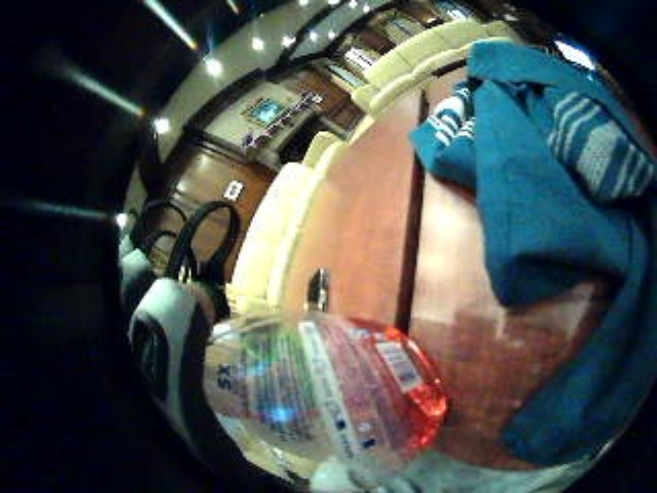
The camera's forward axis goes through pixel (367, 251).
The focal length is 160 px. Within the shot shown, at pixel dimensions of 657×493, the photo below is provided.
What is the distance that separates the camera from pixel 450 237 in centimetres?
11.3

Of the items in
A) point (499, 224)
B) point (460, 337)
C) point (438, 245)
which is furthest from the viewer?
point (438, 245)

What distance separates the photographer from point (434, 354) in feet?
0.315

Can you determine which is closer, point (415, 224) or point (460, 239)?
point (460, 239)

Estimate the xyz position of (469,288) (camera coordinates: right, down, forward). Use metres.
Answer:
(0.068, 0.025, 0.091)

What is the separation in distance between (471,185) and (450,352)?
0.123 metres

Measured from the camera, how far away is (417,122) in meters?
0.208

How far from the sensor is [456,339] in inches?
3.43

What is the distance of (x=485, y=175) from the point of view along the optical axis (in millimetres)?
64

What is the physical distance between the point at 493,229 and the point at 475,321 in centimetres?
6.1

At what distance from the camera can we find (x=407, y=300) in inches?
5.33

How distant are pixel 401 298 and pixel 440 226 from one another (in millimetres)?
72

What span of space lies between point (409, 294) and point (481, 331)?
0.231ft

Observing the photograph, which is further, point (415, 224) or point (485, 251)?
point (415, 224)

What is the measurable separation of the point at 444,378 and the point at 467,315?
1.95 inches

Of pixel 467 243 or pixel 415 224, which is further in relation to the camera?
pixel 415 224

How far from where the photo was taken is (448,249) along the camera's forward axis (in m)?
0.112

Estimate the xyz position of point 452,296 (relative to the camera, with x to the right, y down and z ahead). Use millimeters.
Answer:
(60, 32, 99)

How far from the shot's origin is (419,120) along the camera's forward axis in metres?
0.212

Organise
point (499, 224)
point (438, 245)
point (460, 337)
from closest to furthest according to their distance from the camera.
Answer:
point (499, 224) < point (460, 337) < point (438, 245)

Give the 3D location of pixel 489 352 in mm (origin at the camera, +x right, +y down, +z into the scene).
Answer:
(74, 61, 66)

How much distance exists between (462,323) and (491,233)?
0.064 m

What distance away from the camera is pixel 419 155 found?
0.164 meters
